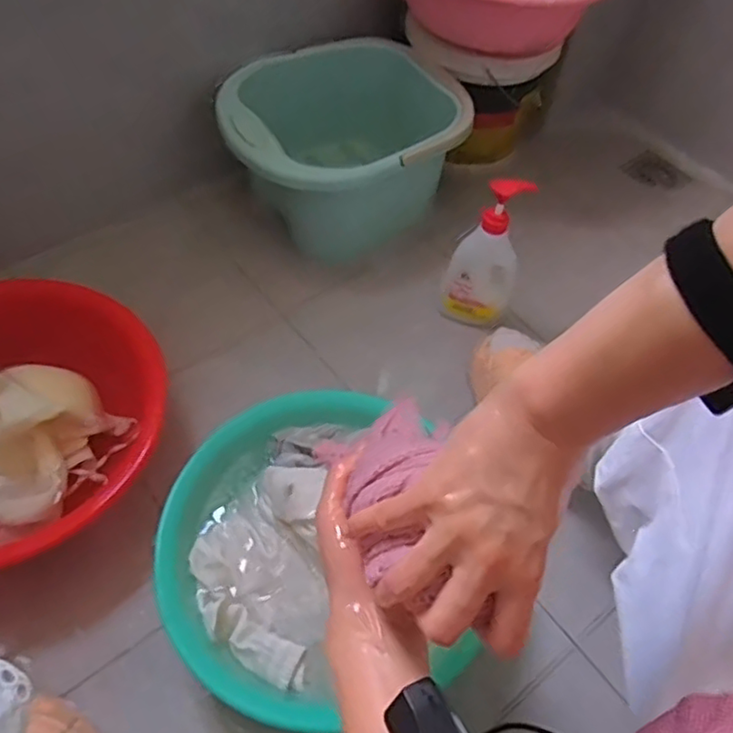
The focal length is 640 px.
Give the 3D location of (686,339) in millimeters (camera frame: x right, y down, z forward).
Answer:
(131, -11, 261)

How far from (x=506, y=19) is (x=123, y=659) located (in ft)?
3.174

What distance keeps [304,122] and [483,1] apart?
0.354 meters

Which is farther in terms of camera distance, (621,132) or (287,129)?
(621,132)

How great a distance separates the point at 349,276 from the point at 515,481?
774mm

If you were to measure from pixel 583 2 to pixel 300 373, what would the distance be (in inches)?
26.27

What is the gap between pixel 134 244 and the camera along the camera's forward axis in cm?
110.1

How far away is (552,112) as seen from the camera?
1.195m

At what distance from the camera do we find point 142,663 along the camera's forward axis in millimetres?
690

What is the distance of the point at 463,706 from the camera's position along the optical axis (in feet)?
2.142

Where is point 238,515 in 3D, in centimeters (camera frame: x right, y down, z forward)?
(-14.4, 16.8, 71.7)

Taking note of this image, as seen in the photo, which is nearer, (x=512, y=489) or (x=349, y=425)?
(x=512, y=489)

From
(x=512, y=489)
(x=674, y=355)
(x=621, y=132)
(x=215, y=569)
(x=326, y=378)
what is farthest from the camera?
(x=621, y=132)

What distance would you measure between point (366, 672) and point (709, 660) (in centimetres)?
20.0

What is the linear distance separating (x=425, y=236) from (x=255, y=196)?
310 mm

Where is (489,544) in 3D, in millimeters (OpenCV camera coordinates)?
(63, 91, 326)

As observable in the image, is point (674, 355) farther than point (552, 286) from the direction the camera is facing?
No

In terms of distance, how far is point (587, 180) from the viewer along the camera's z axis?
46.81 inches

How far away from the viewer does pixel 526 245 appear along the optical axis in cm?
111.3

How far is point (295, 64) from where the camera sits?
1039mm

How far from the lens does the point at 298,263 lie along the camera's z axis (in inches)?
41.64

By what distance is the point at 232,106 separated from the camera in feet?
3.017

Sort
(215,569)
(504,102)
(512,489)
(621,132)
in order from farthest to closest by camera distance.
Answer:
(621,132), (504,102), (215,569), (512,489)
